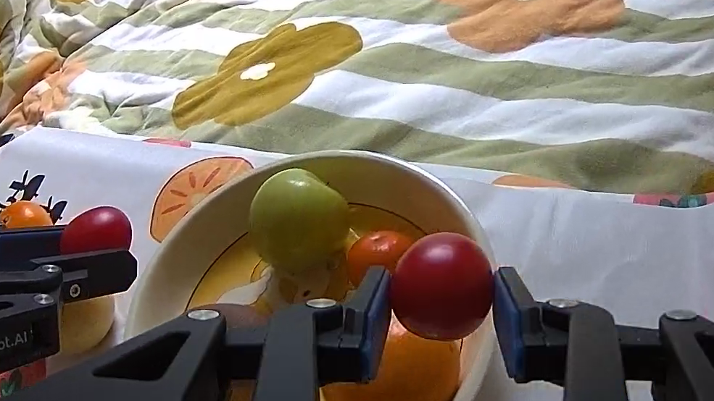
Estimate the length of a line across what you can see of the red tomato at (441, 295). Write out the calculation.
True size ≈ 2.9 cm
Edges: (438, 338), (446, 233)
Apparent size = √((446 - 438)² + (338 - 233)²) = 105 px
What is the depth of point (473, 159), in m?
0.583
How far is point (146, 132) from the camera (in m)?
0.762
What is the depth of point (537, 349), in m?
0.097
